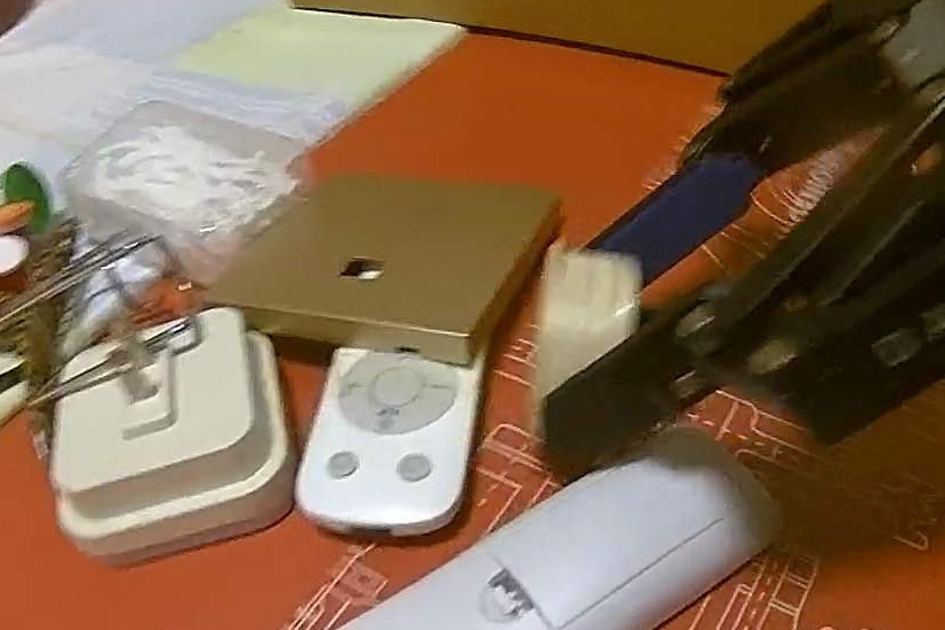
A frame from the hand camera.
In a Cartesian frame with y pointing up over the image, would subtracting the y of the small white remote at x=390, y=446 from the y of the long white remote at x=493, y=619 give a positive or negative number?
negative
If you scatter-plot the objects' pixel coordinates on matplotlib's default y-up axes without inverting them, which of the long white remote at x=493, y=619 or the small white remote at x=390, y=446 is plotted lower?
the small white remote
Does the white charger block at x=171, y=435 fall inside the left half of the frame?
yes
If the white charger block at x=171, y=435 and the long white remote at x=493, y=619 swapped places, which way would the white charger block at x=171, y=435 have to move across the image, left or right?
right
